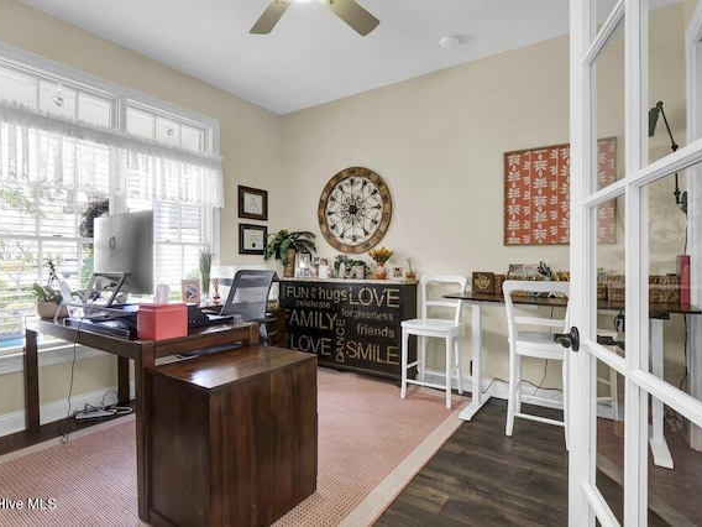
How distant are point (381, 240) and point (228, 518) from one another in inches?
114

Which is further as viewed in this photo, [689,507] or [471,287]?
[471,287]

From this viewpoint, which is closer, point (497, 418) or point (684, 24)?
point (684, 24)

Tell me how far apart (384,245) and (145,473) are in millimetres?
2846

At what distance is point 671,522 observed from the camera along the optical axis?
77 cm

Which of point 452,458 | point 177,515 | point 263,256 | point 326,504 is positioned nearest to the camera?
point 177,515

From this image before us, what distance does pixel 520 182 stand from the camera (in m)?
3.31

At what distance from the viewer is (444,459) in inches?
89.9

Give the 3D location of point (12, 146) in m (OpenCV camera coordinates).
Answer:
(-2.18, -0.75, 2.50)

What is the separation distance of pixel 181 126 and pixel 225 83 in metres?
0.63

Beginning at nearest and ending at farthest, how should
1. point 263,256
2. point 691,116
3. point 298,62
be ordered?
point 691,116 → point 298,62 → point 263,256

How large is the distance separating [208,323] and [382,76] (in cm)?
286

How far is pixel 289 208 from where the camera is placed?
468cm

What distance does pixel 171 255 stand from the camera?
3575 mm

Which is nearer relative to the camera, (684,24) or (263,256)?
(684,24)

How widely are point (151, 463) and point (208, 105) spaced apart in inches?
129

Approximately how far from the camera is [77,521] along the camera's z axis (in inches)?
67.2

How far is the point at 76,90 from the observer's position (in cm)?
291

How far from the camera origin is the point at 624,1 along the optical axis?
3.07 feet

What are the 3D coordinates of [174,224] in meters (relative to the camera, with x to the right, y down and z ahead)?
(-1.62, -0.36, 3.61)

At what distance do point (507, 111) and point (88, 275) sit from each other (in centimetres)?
359

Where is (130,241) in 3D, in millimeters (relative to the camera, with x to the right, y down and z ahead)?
(-1166, -115, 2065)

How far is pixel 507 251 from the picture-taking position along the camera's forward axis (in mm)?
3367
